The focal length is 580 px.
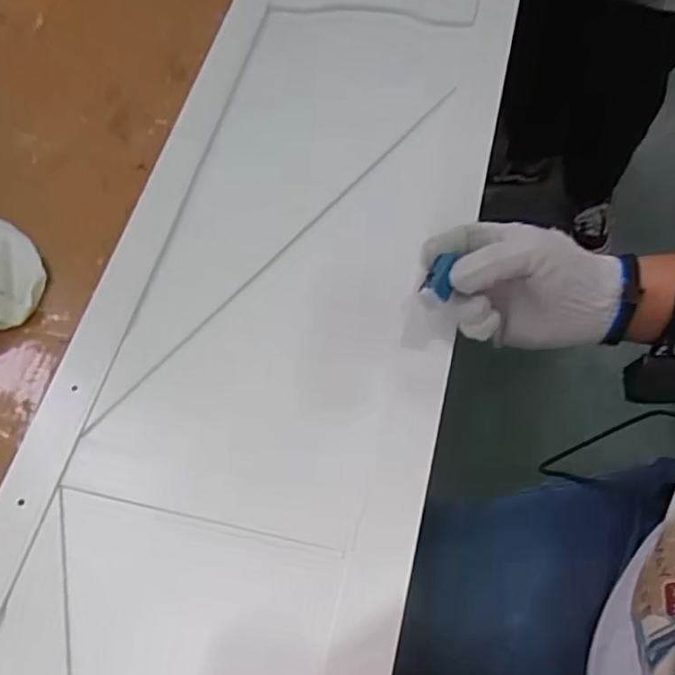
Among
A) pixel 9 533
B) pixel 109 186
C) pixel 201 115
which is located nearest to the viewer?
pixel 9 533

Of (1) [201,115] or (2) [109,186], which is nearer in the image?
(2) [109,186]

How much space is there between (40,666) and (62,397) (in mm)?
195

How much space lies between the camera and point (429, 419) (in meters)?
0.43

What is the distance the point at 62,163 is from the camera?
2.048ft

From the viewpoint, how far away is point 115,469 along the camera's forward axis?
40.7 centimetres

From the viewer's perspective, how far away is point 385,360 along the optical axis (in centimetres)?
46.0

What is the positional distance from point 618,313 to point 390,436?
179 millimetres

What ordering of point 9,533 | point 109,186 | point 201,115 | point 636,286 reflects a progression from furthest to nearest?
point 201,115 → point 109,186 → point 636,286 → point 9,533

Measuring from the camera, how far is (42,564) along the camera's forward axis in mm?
365

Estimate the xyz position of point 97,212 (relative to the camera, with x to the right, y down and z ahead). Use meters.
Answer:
(-0.227, -0.106, 0.576)

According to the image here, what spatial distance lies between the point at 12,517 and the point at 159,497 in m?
0.10

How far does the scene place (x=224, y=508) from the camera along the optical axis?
39.1cm

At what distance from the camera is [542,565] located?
424 millimetres

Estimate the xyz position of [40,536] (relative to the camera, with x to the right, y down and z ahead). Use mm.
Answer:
(-208, 141, 377)

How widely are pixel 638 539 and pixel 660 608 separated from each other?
0.14 m

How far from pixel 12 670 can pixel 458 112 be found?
0.62 meters

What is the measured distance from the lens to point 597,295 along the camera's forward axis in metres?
0.42

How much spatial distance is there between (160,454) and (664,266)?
1.235 feet

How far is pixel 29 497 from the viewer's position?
1.288ft

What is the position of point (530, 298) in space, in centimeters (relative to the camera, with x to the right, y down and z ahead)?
(13.5, -1.9, 43.3)

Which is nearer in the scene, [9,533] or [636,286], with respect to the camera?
[9,533]
